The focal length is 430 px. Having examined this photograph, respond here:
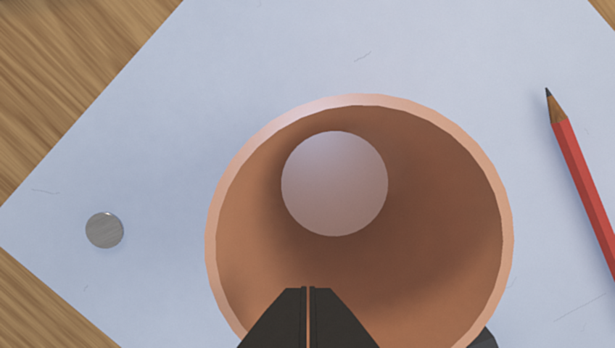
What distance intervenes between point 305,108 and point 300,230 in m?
0.107

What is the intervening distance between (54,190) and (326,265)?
0.462ft

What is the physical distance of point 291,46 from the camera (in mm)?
203

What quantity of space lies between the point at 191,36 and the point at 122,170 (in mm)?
74

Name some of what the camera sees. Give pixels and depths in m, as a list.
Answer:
- coin (104,230): 0.214 m
- pencil (582,180): 0.206 m
- cup (364,221): 0.213 m

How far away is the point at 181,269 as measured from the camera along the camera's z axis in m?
0.220

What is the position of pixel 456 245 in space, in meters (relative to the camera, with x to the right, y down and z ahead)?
(0.049, 0.023, 0.140)

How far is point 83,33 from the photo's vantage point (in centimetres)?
20.2

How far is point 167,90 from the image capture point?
0.675 ft

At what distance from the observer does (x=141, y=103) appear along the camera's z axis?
0.207m

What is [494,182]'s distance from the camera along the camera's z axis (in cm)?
11.2

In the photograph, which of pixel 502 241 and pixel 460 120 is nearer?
pixel 502 241

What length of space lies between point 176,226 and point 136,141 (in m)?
0.046

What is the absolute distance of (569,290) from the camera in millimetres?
223

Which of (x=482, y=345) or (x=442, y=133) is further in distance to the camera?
(x=482, y=345)

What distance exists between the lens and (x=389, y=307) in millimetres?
150

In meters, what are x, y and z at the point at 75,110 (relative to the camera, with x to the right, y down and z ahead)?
(-0.112, -0.031, 0.207)

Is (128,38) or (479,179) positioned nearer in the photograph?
(479,179)
